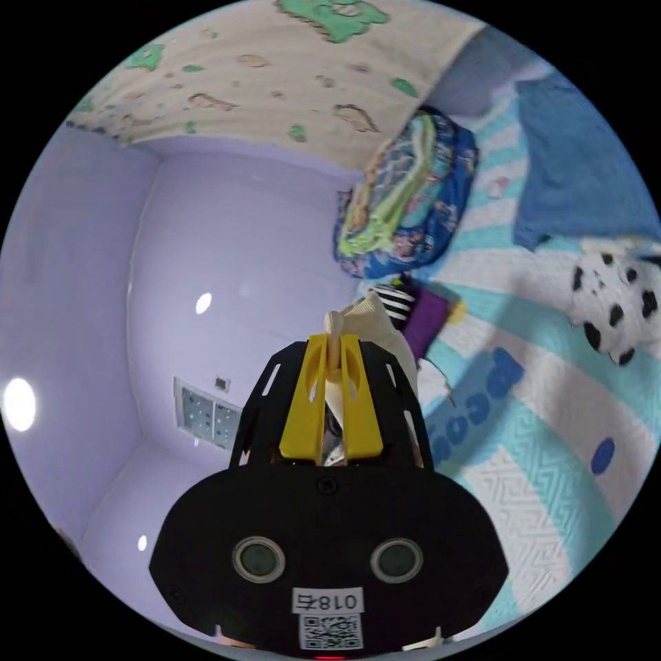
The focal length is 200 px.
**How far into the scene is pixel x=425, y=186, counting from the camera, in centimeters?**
40.4

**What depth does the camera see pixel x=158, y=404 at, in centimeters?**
190.5

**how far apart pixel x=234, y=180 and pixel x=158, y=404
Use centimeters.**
273.9

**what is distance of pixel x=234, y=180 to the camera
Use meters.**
1.183

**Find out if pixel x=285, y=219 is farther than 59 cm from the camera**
yes

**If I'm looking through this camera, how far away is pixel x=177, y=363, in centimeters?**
169.4

